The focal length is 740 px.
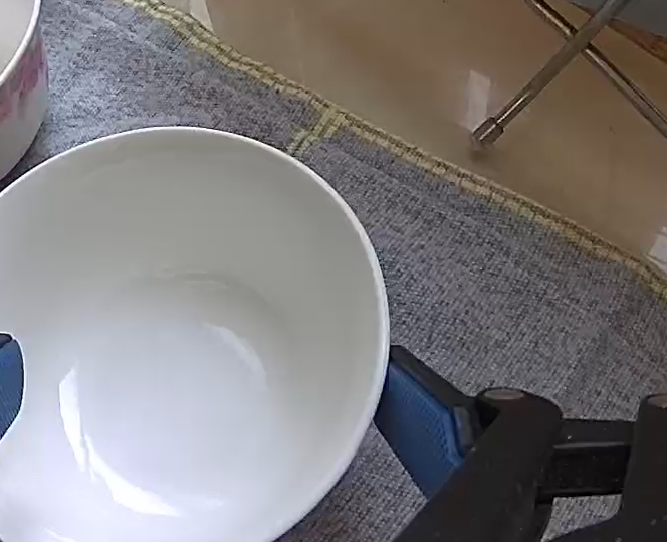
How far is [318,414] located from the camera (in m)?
0.146

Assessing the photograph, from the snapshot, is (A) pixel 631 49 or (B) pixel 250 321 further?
(A) pixel 631 49

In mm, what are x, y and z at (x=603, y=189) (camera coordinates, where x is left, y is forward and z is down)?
(-86, 226, -23)

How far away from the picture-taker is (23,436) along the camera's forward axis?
0.489 ft

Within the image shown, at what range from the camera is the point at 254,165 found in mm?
159

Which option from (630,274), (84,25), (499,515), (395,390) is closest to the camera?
(499,515)

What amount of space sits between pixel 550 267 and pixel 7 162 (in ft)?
0.571

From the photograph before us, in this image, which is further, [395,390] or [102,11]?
[102,11]

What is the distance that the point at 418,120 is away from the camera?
242mm

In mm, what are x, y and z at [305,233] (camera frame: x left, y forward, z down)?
(6, 156, -8)

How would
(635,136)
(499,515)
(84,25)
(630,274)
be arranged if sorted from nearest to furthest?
1. (499,515)
2. (630,274)
3. (635,136)
4. (84,25)

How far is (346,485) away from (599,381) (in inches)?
2.95

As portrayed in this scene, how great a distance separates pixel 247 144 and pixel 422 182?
0.282 feet

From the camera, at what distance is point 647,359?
202 mm

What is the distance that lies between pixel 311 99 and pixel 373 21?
0.044 metres

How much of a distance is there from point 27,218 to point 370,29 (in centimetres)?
15.5

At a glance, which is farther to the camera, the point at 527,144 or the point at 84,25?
the point at 84,25

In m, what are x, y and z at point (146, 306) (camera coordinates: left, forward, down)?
(0.043, 0.170, 0.008)

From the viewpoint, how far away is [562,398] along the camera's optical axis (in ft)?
0.647

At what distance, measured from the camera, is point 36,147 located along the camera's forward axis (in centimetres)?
24.4

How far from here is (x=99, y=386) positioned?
0.163 metres

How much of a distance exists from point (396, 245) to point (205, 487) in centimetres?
9.5

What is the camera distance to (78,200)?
0.162 meters
